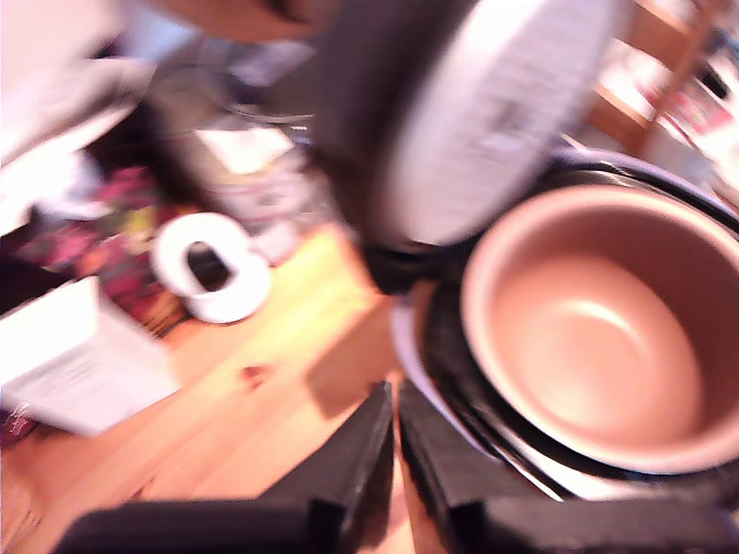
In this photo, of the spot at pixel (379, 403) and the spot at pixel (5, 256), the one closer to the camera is the spot at pixel (379, 403).
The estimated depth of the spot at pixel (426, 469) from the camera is 9 cm.
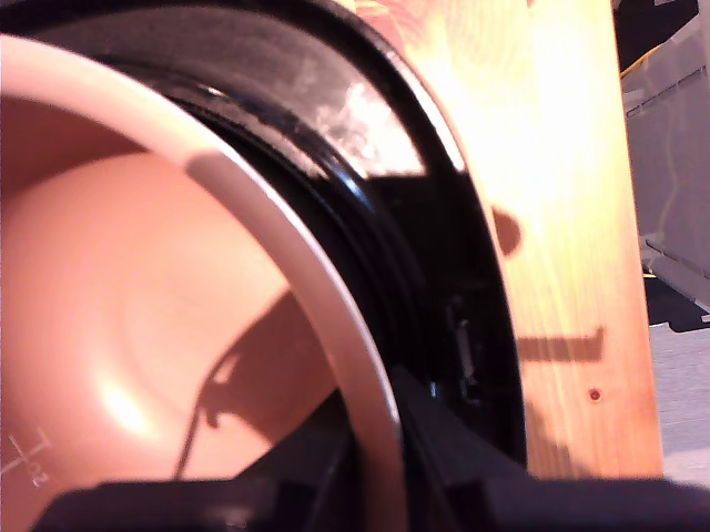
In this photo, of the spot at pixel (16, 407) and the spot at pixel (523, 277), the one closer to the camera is the spot at pixel (16, 407).
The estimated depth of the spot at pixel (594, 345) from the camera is 30 cm.
